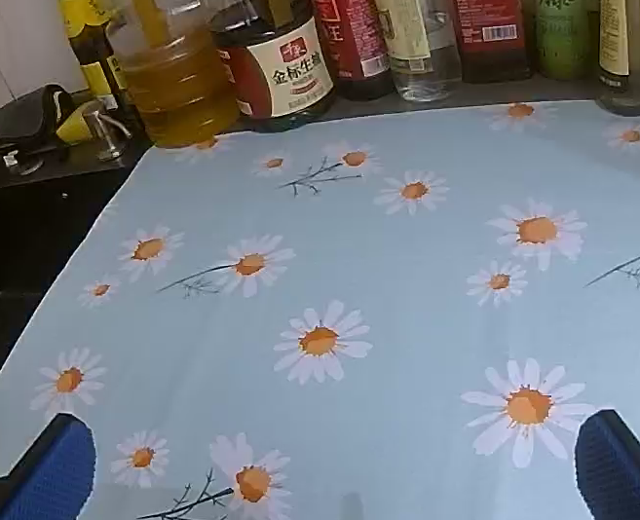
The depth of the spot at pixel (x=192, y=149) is 59 centimeters.
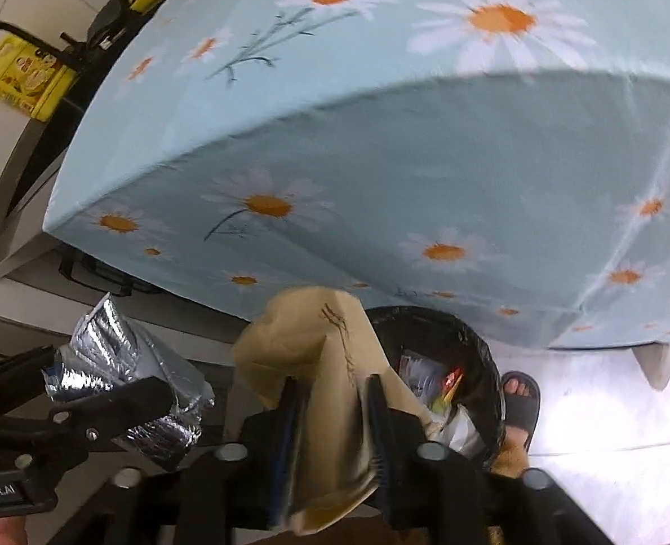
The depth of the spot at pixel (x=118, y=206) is 16 centimeters.
